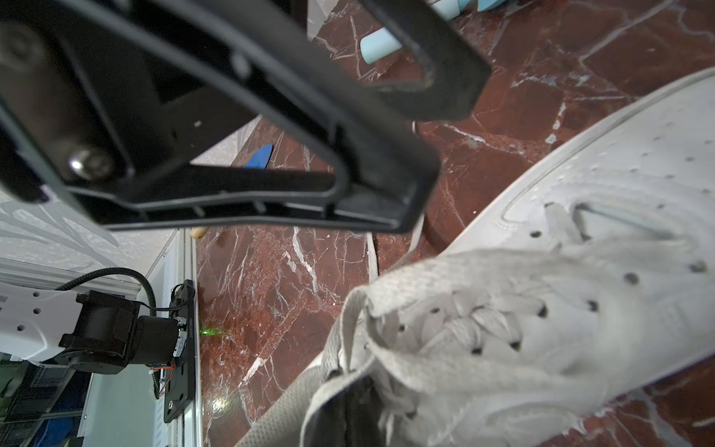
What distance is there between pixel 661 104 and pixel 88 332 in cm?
49.9

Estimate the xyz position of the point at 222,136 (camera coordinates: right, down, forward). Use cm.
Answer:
(-5.0, -3.0, 9.7)

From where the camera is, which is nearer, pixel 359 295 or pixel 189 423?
pixel 359 295

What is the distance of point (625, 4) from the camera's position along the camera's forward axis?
184 millimetres

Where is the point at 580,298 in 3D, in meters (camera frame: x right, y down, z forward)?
(0.070, 0.022, 0.090)

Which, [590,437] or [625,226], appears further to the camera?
[590,437]

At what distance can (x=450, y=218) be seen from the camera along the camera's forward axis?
0.684 ft

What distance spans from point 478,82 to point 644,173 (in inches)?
3.03

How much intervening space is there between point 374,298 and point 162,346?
42.9 centimetres

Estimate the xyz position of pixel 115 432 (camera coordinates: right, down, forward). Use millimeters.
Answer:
(-455, 367, 472)

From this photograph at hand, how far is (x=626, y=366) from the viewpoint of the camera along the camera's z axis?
3.64 inches

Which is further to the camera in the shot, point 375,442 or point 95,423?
point 95,423

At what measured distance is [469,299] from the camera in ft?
0.329

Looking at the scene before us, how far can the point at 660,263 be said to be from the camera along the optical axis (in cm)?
8.4

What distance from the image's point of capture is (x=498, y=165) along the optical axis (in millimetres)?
199

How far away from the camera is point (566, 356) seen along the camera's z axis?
3.53 inches

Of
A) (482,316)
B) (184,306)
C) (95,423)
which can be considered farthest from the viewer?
(95,423)

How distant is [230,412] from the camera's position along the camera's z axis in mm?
293

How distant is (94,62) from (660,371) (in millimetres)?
173

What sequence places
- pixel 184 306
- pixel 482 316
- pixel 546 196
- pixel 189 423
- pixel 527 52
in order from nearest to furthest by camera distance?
pixel 482 316 → pixel 546 196 → pixel 527 52 → pixel 189 423 → pixel 184 306

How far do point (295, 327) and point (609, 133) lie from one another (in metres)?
0.267

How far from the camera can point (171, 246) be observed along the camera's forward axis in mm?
615

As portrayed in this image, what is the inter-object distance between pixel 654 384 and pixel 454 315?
106mm
